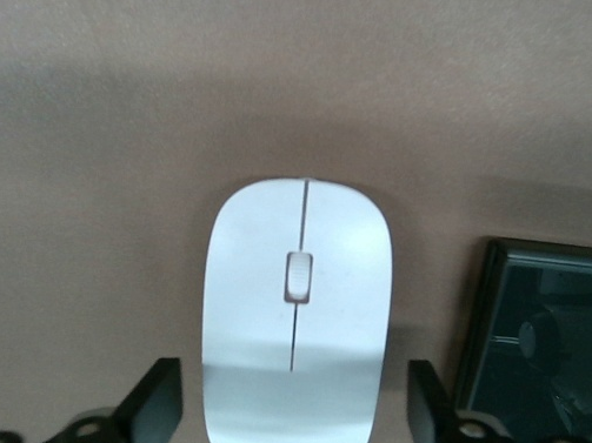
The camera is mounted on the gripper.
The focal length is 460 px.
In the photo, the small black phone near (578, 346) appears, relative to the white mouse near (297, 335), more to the right.
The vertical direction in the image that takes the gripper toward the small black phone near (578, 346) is up.
